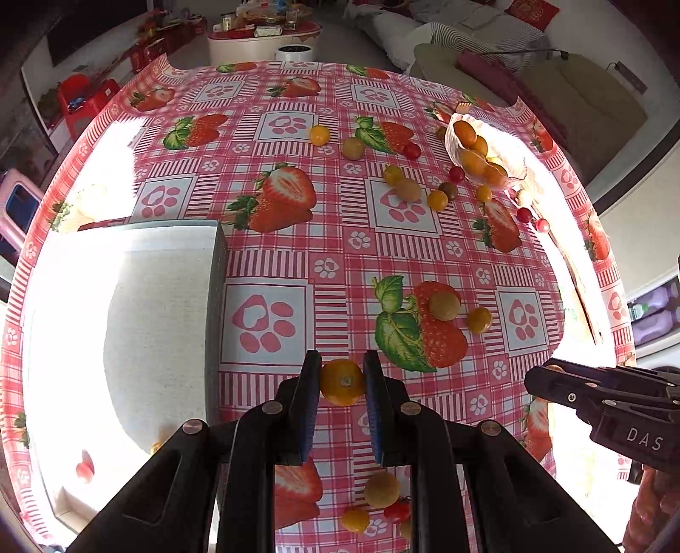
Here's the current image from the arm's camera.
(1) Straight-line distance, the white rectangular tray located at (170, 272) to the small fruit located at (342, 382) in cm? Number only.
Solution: 17
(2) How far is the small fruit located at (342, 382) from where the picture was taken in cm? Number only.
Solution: 11
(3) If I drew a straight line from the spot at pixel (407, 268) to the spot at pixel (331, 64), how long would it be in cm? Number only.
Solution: 44
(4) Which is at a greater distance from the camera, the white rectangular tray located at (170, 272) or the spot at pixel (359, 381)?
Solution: white rectangular tray located at (170, 272)
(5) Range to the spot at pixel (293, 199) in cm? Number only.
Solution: 23
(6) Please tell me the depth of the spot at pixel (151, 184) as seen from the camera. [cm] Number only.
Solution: 22
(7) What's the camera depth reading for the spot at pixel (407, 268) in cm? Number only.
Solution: 22
